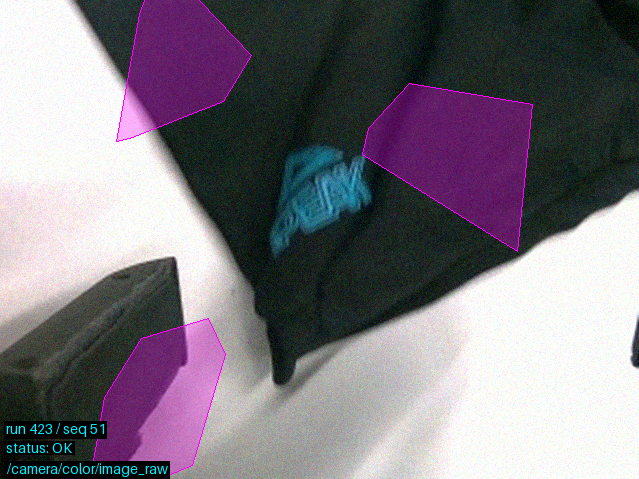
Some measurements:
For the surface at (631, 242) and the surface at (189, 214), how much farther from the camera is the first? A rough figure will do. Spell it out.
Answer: five centimetres
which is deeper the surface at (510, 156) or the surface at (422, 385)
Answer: the surface at (510, 156)
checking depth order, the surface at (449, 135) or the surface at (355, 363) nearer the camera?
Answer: the surface at (355, 363)
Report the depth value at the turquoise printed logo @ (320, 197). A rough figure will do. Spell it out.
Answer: thirteen centimetres
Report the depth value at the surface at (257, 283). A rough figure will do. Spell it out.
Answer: twelve centimetres
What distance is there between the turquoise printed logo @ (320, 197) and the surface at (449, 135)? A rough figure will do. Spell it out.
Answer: six centimetres
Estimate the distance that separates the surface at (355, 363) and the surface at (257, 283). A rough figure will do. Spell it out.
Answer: three centimetres
